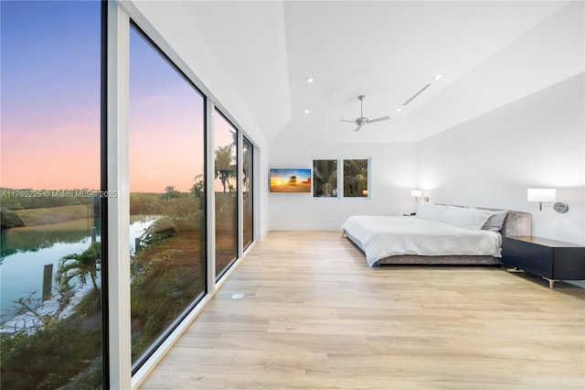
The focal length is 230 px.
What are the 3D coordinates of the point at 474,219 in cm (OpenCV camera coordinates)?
(316, 42, 401)

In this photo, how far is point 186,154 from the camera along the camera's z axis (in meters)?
2.18

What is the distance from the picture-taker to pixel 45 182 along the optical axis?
95cm

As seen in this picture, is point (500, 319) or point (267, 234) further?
point (267, 234)

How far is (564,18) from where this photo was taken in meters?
2.44

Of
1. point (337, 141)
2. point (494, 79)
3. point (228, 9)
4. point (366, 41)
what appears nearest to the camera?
point (228, 9)

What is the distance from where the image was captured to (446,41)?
292 centimetres

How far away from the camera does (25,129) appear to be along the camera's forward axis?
34.7 inches

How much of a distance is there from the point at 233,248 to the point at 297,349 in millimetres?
2314

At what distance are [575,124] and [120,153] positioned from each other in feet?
16.3

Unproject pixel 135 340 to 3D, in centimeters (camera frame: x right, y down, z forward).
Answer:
(-106, 98, 156)

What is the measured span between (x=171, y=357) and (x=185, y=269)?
2.35 ft

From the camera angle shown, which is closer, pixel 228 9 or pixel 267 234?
pixel 228 9

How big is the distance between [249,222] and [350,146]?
3765 millimetres

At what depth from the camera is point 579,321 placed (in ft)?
6.99

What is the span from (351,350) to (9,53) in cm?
242

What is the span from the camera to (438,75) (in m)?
3.80

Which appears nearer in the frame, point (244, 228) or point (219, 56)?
point (219, 56)

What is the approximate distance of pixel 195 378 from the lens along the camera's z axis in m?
1.51

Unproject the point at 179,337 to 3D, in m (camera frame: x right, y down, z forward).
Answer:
(-0.93, 1.17, 1.91)

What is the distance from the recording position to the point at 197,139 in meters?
2.41

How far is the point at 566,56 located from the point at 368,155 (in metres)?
4.22

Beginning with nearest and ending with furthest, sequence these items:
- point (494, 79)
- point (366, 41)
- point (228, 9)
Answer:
point (228, 9), point (366, 41), point (494, 79)
